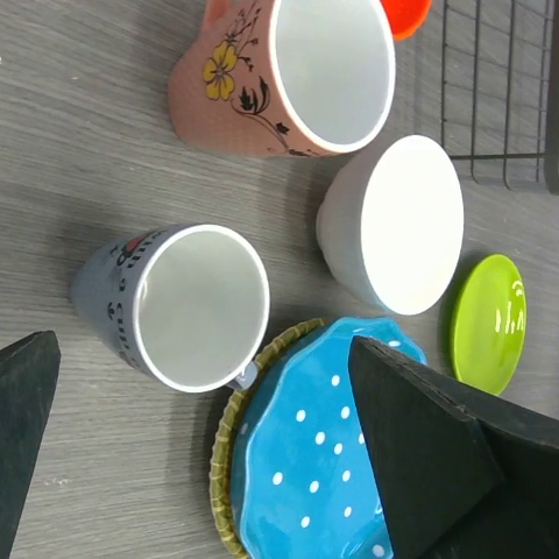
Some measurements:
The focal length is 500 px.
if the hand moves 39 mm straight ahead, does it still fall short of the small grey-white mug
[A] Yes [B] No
[A] Yes
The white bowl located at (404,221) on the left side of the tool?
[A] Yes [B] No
[B] No
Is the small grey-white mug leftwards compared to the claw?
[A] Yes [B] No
[A] Yes
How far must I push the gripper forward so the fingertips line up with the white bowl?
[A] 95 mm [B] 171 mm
[B] 171 mm
